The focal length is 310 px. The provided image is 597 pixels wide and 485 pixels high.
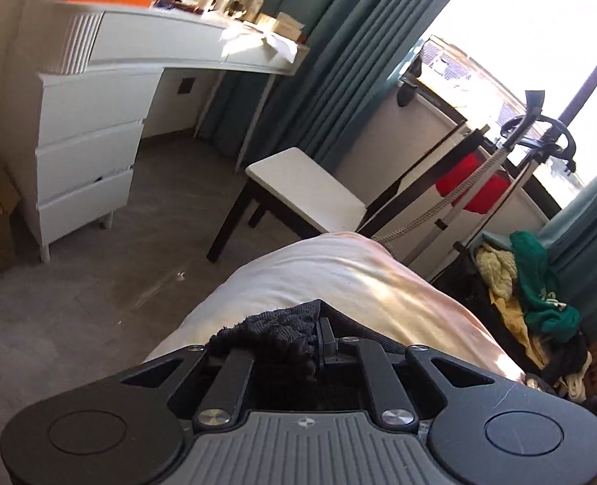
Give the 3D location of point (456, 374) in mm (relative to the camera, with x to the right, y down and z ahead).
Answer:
(46, 38, 76)

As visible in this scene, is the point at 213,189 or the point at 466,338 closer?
the point at 466,338

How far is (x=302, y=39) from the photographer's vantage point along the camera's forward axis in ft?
4.506

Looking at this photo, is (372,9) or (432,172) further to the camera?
(372,9)

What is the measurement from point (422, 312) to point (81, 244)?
3.509ft

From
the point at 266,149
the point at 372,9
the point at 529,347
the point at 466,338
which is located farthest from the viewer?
the point at 266,149

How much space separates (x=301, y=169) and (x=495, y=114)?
120.1cm

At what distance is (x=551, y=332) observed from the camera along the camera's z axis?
1035mm

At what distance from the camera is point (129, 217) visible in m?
1.110

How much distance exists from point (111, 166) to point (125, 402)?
948mm

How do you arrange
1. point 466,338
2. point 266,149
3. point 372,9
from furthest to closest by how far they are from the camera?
point 266,149
point 372,9
point 466,338

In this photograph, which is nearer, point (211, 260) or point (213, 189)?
point (211, 260)

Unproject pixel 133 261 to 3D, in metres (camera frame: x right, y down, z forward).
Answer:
(-0.583, 0.064, 0.994)

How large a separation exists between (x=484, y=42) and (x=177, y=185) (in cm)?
179.7

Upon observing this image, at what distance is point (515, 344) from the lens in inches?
41.67

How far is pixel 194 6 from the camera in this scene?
711 millimetres

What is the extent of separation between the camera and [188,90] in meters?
1.459

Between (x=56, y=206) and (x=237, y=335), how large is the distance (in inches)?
35.03

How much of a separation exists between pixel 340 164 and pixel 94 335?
140.7cm

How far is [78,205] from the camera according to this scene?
76.7 cm

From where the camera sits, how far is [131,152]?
2.767 ft

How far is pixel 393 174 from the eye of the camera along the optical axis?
155.6 cm

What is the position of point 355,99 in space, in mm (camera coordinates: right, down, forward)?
(273, -700, 1408)
